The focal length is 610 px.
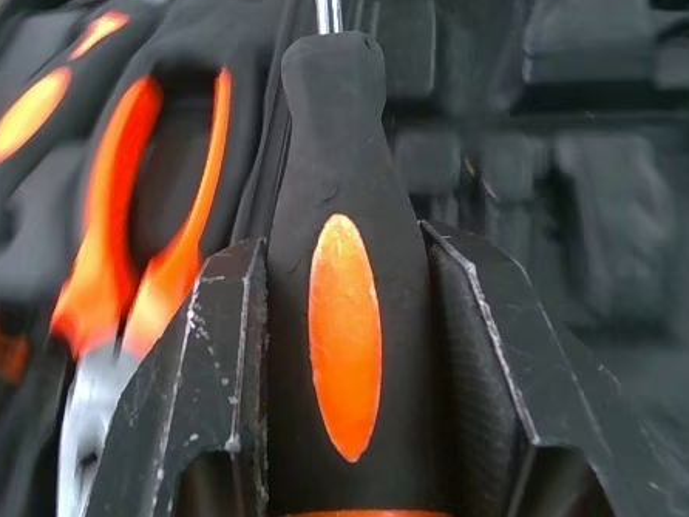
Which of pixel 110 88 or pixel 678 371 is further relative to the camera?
pixel 110 88

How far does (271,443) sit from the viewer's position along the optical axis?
0.071m

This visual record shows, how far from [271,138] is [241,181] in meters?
0.016

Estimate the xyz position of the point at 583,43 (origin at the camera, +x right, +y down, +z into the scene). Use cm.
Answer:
(6.6, -6.0, 17.1)

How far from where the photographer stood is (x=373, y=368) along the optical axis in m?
0.072

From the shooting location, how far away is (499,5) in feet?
0.610

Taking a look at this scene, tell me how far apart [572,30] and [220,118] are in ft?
0.334

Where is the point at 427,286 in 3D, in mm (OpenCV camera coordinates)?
(10, 3, 80)

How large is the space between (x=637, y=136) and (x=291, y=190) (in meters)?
0.108

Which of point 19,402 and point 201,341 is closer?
point 201,341

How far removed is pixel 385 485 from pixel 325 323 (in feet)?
0.062

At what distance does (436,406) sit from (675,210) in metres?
0.105

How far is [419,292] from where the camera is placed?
0.079m

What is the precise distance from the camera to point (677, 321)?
140 mm

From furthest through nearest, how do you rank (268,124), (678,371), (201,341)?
1. (268,124)
2. (678,371)
3. (201,341)

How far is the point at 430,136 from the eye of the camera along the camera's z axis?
6.46 inches

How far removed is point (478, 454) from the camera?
66 mm

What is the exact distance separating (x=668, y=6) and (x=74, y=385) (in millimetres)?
191

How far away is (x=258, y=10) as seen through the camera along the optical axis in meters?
0.194

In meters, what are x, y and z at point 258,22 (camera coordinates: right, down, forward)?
(-0.028, -0.076, 0.191)

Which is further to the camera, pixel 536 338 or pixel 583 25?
pixel 583 25

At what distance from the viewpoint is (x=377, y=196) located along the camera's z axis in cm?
8.6

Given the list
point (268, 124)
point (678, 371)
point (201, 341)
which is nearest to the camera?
point (201, 341)
